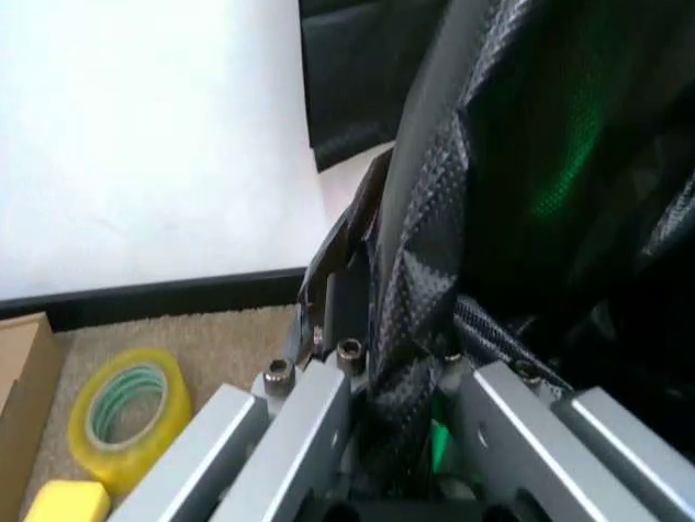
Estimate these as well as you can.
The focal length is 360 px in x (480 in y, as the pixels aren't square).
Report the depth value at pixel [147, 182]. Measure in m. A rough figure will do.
0.42 m
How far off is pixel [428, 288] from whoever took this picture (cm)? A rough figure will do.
8 cm
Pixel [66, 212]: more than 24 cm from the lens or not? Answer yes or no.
yes
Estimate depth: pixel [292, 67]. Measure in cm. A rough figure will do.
38 cm
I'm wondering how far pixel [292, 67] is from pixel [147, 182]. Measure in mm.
203 mm
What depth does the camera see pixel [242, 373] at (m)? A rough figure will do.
0.48 m
